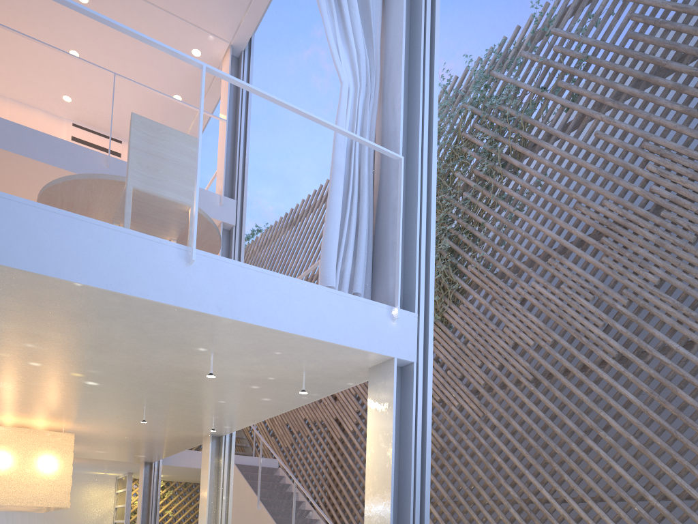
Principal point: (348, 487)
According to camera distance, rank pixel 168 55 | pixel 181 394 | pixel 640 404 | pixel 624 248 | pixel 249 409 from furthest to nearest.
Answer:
pixel 168 55
pixel 624 248
pixel 640 404
pixel 249 409
pixel 181 394

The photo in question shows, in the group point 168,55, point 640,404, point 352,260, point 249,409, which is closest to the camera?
point 352,260

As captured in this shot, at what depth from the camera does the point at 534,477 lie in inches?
135

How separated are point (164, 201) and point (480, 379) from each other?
262 centimetres

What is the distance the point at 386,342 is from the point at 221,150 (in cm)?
265

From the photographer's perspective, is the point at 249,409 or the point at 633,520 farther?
the point at 633,520

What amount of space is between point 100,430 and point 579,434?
2815 mm

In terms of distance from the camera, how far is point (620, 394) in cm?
310

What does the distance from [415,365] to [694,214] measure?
2036 mm

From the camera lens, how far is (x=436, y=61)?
196cm

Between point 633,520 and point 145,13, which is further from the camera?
point 145,13

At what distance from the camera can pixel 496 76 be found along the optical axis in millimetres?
3883

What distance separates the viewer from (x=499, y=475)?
362 cm

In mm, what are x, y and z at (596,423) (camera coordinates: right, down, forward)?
(1411, -366, 3193)

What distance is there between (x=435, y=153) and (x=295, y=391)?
981mm

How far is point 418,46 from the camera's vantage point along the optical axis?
1939 millimetres

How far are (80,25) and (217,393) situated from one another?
2922 millimetres

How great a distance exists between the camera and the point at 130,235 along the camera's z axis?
1.38 m

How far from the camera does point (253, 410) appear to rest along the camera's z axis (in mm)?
2667

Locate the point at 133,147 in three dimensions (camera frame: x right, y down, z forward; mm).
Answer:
(-593, -935, 1541)

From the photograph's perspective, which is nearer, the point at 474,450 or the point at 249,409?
the point at 249,409

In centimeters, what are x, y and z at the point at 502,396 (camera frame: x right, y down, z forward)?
(100, -59, 364)

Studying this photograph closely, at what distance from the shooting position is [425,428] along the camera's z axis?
1.86 m
